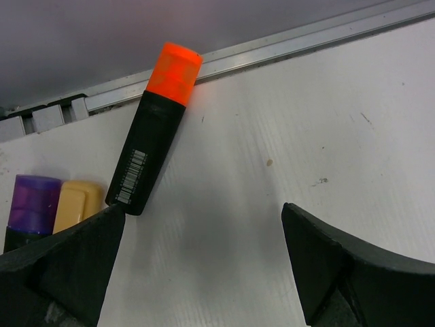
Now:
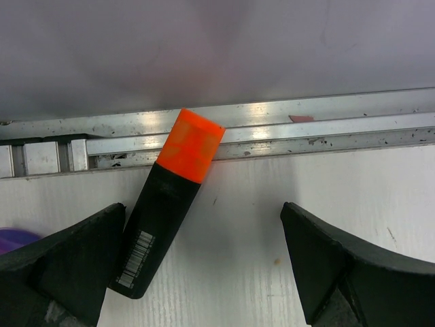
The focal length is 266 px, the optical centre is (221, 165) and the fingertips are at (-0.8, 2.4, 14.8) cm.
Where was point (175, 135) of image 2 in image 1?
[160, 66]
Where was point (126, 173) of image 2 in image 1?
[120, 110]
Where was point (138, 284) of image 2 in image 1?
[136, 200]
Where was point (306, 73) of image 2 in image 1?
out of view
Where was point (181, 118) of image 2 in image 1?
[164, 51]
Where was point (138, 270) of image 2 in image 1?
[135, 186]
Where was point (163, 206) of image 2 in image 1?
[154, 124]
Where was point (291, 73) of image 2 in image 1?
out of view
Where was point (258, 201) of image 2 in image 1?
[240, 111]
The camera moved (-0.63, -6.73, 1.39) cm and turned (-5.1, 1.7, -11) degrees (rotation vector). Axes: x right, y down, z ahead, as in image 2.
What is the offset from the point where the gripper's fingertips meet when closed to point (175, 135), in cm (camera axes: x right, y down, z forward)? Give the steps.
Match in image 1: (160, 66)
Lens distortion: small
With the camera's turn undone = (160, 66) rotated by (5.1, -1.7, 11) degrees = (172, 26)
Disparity in y = 26 − 135 = -109 px
Pixels from centre = 26 − 165 = -139 px
Depth = (focal length × move down − pixels from centre × move ahead) / disparity = (266 × (-6.73) − (-139) × 1.39) / (-109) = (-1790.18 − (-193.21)) / (-109) = -1596.97 / (-109) = 14.7 cm
Right of the camera = (x − centre x) × depth / focal length = (175 − 221) × 14.7 / 266 = -2.5 cm
Down from the camera = (y − centre y) × depth / focal length = (135 − 165) × 14.7 / 266 = -1.7 cm
From the fingertips = (right, down, depth) − fingertips = (-2.5, -1.7, 14.7) − (-0.8, 2.4, 14.8) = (-1.7, -4.1, -0.1) cm
Would the fingertips close on that exact spot? no
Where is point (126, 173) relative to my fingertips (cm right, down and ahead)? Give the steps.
Match in image 1: (120, 110)
Lens distortion: small
With the camera's turn undone = (120, 110) rotated by (5.1, -1.7, 11) degrees = (123, 64)
Disparity in y = 64 − 173 = -109 px
Pixels from centre = 64 − 165 = -101 px
Depth = (focal length × move down − pixels from centre × move ahead) / disparity = (266 × (-6.73) − (-101) × 1.39) / (-109) = (-1790.18 − (-140.39)) / (-109) = -1649.79 / (-109) = 15.1 cm
Right of the camera = (x − centre x) × depth / focal length = (126 − 221) × 15.1 / 266 = -5.4 cm
Down from the camera = (y − centre y) × depth / focal length = (173 − 165) × 15.1 / 266 = 0.5 cm
From the fingertips = (right, down, depth) − fingertips = (-5.4, 0.5, 15.1) − (-0.8, 2.4, 14.8) = (-4.6, -1.9, 0.3) cm
Would the fingertips close on that exact spot? no
